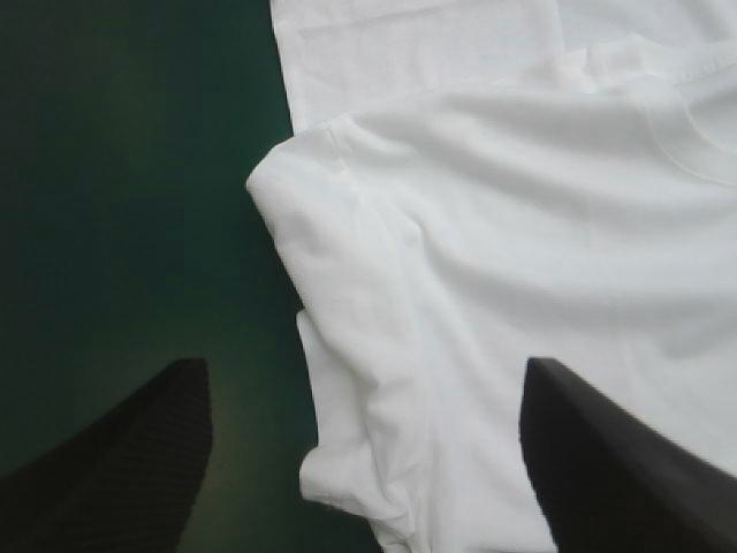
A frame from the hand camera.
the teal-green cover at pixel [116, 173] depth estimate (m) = 0.346
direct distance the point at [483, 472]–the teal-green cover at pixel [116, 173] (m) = 0.271
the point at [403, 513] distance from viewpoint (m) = 0.285
